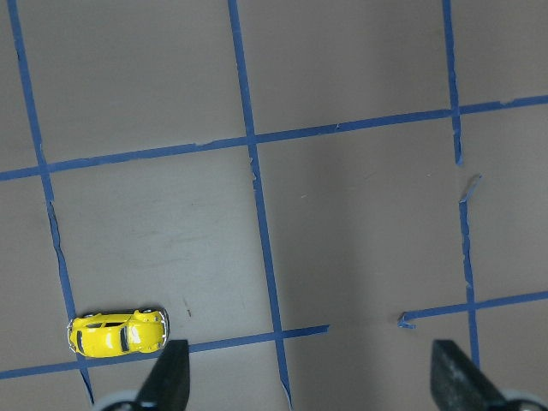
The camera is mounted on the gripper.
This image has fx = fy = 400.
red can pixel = red can not found
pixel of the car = 118,335
